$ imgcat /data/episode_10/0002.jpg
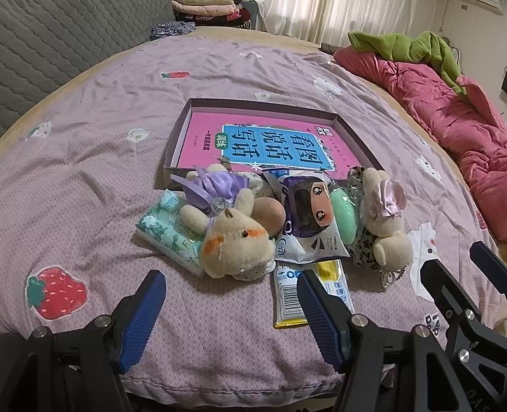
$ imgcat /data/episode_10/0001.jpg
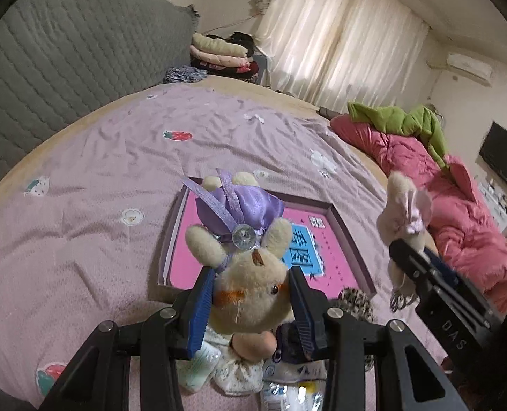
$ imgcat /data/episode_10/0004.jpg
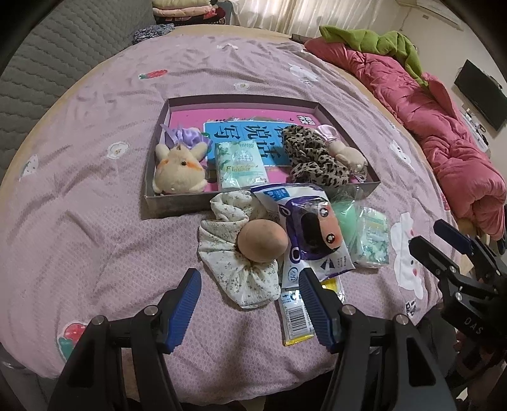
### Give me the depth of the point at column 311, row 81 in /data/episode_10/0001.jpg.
I'd say 239.9 cm.

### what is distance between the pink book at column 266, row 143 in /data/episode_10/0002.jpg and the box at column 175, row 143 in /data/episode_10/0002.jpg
Around 14.1 cm.

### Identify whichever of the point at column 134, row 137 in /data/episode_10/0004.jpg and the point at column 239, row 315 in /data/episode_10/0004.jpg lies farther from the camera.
The more distant is the point at column 134, row 137 in /data/episode_10/0004.jpg.

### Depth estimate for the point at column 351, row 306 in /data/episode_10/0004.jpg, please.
7.5 cm.

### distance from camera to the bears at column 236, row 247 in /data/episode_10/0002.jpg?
It's about 17.5 cm away.

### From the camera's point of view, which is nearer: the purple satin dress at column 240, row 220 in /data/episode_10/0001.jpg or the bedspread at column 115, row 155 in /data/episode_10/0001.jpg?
The purple satin dress is closer to the camera.

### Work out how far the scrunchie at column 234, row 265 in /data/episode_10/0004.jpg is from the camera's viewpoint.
Looks like 17.3 cm.

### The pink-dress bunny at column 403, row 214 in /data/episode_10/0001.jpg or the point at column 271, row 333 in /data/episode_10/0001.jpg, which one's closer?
Should be the pink-dress bunny at column 403, row 214 in /data/episode_10/0001.jpg.

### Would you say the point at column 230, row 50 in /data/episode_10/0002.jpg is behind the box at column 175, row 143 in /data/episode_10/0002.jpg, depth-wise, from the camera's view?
Yes

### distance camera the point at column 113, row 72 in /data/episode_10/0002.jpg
The point at column 113, row 72 in /data/episode_10/0002.jpg sits about 50.1 cm away.

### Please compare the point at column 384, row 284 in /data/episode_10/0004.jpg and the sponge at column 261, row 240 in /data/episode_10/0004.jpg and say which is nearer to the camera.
Closer: the sponge at column 261, row 240 in /data/episode_10/0004.jpg

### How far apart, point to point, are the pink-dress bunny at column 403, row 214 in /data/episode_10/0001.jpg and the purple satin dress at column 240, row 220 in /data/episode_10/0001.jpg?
13.1 cm or so.

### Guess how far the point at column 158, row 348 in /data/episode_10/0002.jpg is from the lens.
15.4 cm, roughly.

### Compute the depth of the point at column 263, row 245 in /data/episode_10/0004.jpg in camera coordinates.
Close to 15.9 cm.

